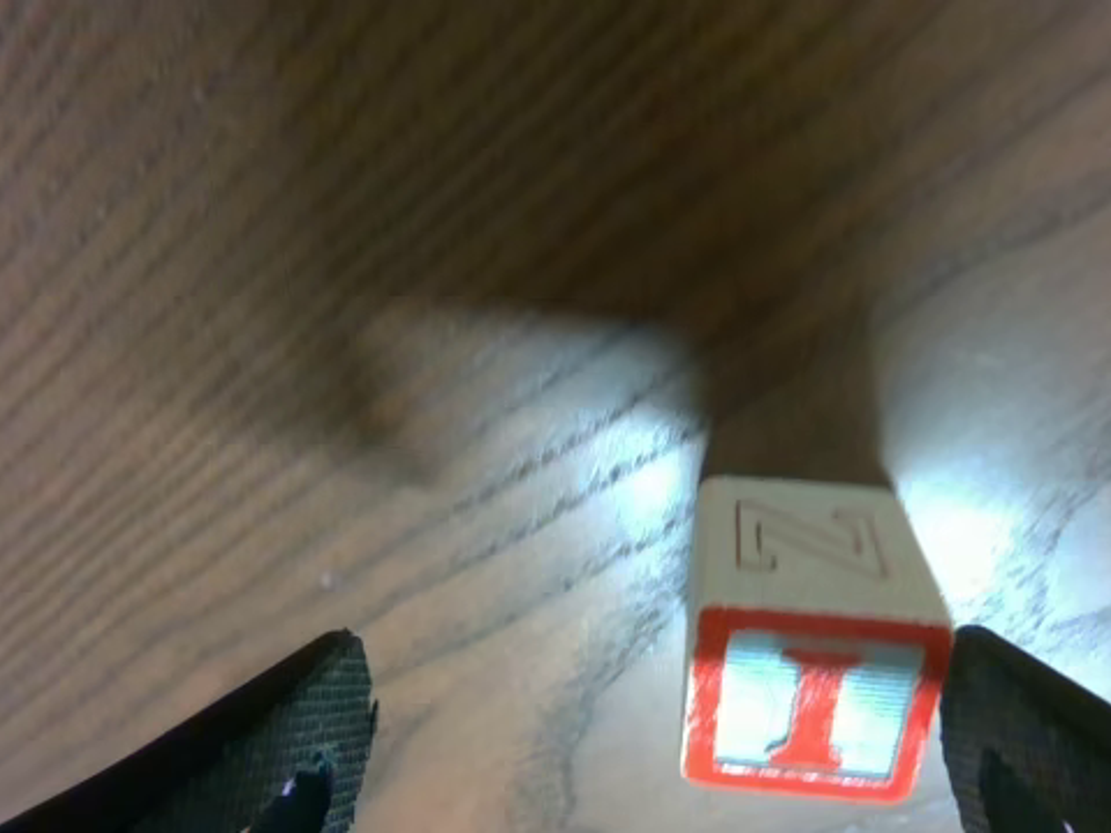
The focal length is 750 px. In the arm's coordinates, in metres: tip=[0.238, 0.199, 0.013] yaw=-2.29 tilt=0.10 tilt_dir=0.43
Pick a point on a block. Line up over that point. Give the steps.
Block: pixel (820, 621)
Where the gripper would land: (661, 564)
Error right in the picture ≈ 0.020 m
Error up in the picture ≈ 0.015 m, after correcting for the viewing angle (in raw pixels, the point is below the landing spot)
Picture right, in the arm's axes = (cos(yaw), sin(yaw)) = (cos(-2.29), sin(-2.29)) = (-0.659, -0.752)
Picture up, in the arm's axes = (-sin(yaw), cos(yaw)) = (0.752, -0.659)
Move = error right × picture right + error up × picture up = 0.020 × (-0.659, -0.752) + 0.015 × (0.752, -0.659) = (-0.002, -0.025) m
Target = tip + move = (0.238, 0.199) + (-0.002, -0.025) = (0.236, 0.174) m
Length of the move = √((-0.002)² + (-0.025)²) = 0.025 m
Lined up to begin with (within 0.02 m)? 0.025 ≥ 0.02, so no
